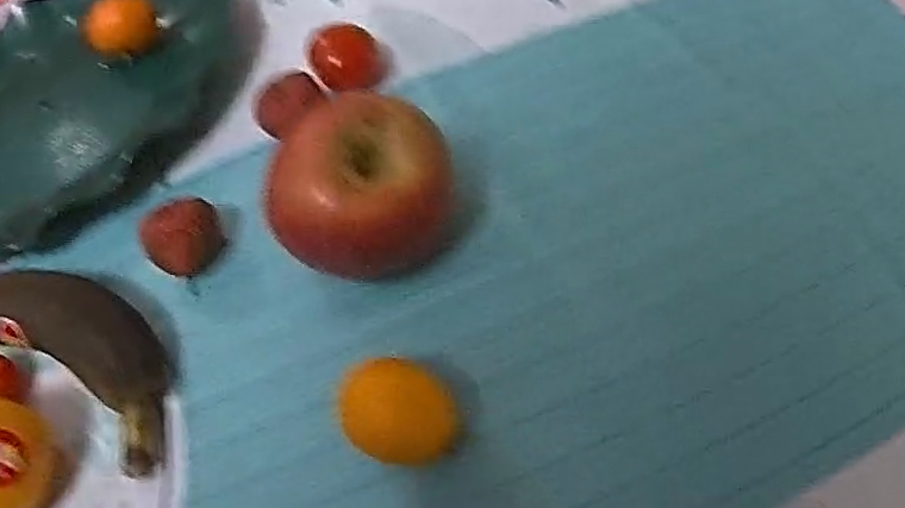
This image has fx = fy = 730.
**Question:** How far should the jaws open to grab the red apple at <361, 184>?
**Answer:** Approximately 6.2cm.

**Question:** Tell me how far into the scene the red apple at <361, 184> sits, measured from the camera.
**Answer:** Approximately 22.4cm.

